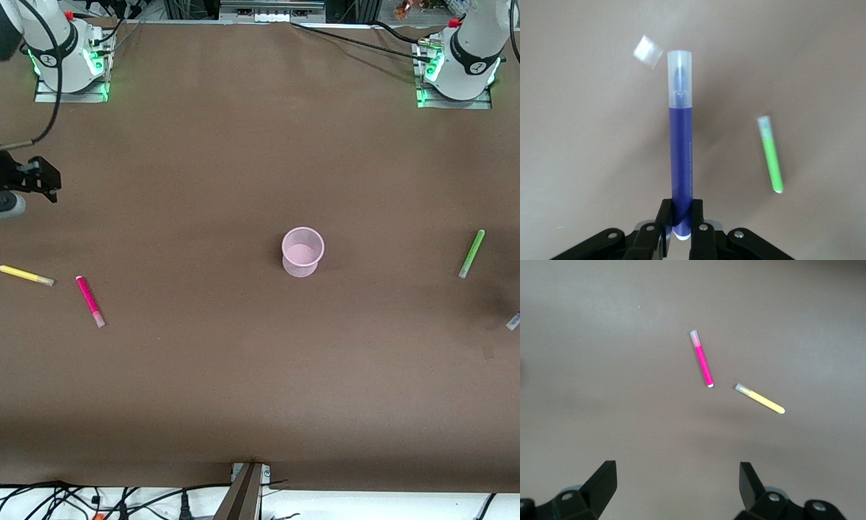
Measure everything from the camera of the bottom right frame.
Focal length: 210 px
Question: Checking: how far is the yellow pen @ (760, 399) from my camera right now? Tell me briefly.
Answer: Roughly 49.9 cm.

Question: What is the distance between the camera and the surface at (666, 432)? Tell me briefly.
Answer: About 51.5 cm.

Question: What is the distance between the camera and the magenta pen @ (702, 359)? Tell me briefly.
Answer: 47.5 cm or so.

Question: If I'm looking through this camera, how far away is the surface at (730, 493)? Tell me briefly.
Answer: About 54.9 cm.

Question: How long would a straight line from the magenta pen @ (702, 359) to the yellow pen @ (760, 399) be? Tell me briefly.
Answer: Estimated: 16.9 cm.

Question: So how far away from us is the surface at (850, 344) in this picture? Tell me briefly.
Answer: Roughly 48.7 cm.

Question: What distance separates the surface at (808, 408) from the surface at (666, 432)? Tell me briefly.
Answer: Straight line: 35.4 cm.

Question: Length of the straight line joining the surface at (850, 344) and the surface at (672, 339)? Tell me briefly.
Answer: Close to 41.7 cm.

